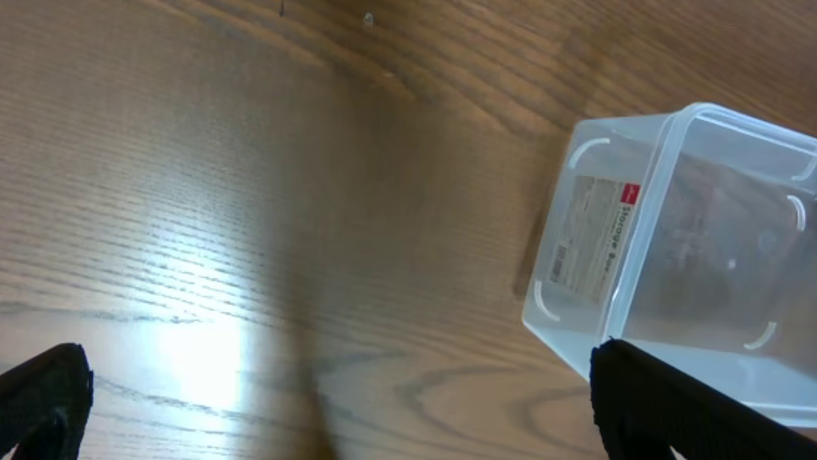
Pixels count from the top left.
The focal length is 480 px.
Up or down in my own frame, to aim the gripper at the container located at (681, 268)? Down.
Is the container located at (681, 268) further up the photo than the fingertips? Yes.
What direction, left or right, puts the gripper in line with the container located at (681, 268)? Right.
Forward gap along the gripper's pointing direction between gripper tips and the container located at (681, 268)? 11.1 in.
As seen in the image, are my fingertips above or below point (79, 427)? Above.
